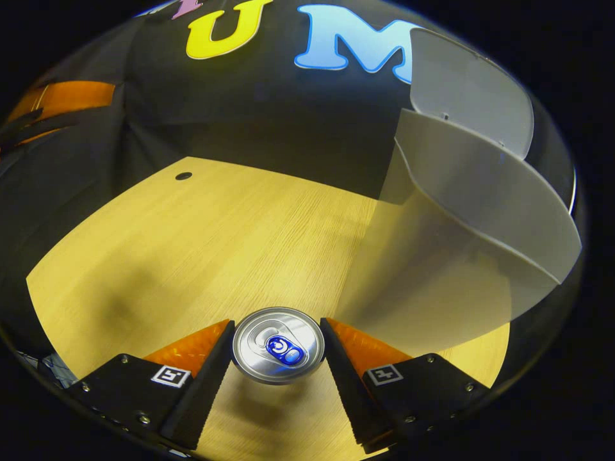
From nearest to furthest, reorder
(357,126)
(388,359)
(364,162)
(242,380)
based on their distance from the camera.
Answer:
1. (388,359)
2. (242,380)
3. (357,126)
4. (364,162)

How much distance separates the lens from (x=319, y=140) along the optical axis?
0.463 meters

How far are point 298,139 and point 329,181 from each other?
0.500 feet

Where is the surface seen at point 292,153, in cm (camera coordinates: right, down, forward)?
(-3.4, -23.6, 51.5)

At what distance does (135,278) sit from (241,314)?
0.215 meters

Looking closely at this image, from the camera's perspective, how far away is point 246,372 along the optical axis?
0.090m

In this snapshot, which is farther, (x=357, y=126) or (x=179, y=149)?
(x=179, y=149)

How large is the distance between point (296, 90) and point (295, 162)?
23.0cm

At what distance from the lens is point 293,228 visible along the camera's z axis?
0.410m

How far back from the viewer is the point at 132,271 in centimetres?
26.8

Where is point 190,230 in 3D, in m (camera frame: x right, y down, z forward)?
(-0.237, -0.001, 0.369)

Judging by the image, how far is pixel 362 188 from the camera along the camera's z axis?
52.6 centimetres

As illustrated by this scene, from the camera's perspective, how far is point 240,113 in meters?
0.450

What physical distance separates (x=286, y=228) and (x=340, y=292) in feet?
0.581

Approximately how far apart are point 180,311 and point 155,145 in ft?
2.357

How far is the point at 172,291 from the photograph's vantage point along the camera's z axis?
264 mm

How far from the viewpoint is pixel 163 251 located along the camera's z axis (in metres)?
0.318

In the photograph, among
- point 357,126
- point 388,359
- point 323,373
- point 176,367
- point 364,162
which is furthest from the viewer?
point 364,162

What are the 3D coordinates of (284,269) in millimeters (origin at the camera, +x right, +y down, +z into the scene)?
(-37, 74, 336)

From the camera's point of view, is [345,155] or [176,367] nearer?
[176,367]

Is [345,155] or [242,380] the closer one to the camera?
[242,380]

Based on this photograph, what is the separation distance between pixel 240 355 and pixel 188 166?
0.693 metres

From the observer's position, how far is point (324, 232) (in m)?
0.414
